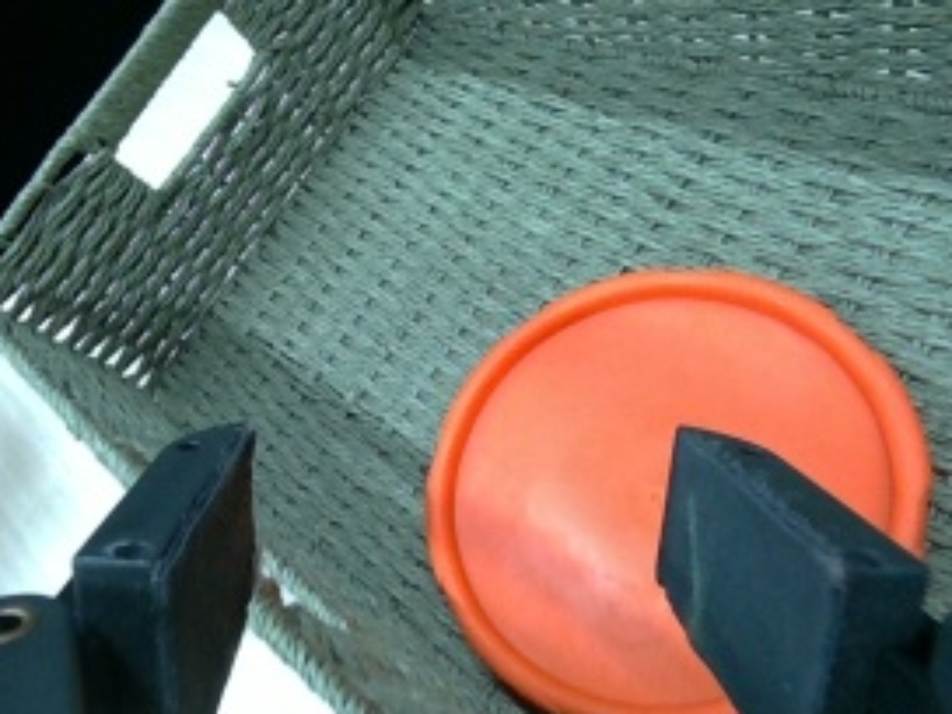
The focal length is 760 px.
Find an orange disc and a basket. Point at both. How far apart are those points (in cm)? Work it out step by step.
Orange disc: pixel (666, 351), depth ≈ 25.3 cm
Basket: pixel (460, 155), depth ≈ 35.8 cm
Offset in the image plane ≈ 11.8 cm
Depth offset = 35.8 − 25.3 = 10.5 cm
Distance = √(offset in the image plane² + depth offset²) = √(11.8² + 10.5²) = 15.8 cm
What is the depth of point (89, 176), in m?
0.328
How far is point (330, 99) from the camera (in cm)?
38.6
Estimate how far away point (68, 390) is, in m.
0.269
